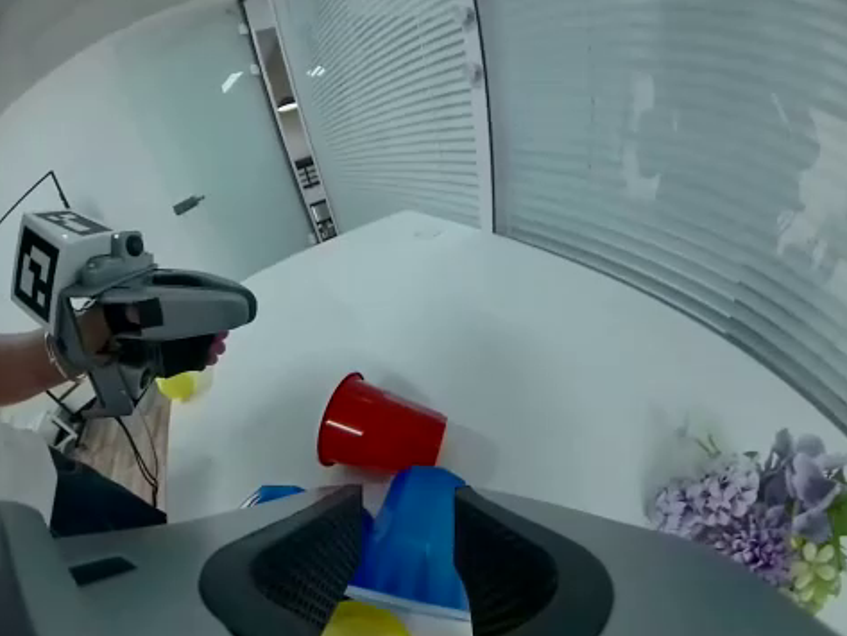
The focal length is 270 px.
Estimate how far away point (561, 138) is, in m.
0.289
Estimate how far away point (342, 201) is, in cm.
110.1
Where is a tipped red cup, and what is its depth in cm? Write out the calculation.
Location: (376, 427)
Edge pixels: (323, 415), (442, 439)
Span in pixels = √((442 - 323)² + (439 - 415)²) = 121 px
True span ≈ 7.7 cm
Depth = focal length · true span / span in pixels = 270 · 7.7 / 121 = 17.2 cm
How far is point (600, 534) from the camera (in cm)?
5.9
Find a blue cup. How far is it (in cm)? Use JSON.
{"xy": [410, 559], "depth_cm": 10.8}
